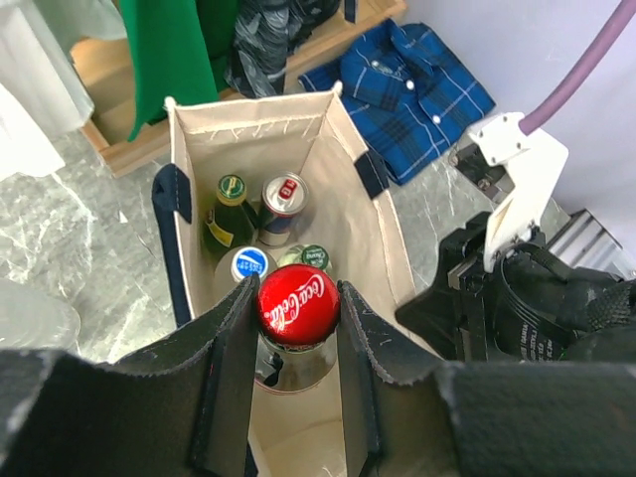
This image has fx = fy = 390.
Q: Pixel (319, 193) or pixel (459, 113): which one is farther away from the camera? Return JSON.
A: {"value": "pixel (459, 113)"}
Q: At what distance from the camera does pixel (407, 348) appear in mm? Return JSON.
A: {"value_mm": 83}
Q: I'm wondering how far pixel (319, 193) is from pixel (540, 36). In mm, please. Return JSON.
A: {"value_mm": 453}
